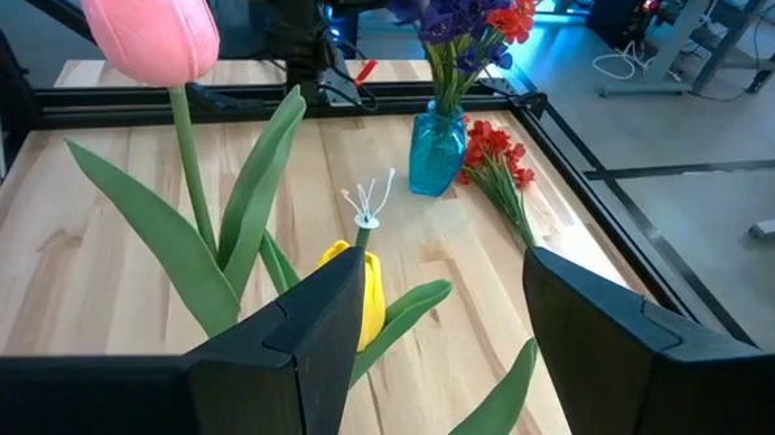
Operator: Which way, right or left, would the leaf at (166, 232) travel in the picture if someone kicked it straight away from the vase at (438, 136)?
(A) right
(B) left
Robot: (B) left
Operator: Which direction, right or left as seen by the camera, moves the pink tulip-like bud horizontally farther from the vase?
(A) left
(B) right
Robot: (A) left
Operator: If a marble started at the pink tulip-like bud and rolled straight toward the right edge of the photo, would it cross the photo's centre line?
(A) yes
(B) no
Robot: (A) yes
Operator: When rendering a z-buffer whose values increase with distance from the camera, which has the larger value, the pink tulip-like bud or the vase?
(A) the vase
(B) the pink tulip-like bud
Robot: (A) the vase
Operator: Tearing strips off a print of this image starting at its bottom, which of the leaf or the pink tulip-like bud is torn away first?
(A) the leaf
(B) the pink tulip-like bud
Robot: (A) the leaf
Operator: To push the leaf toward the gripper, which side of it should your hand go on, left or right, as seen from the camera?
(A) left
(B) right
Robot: (A) left
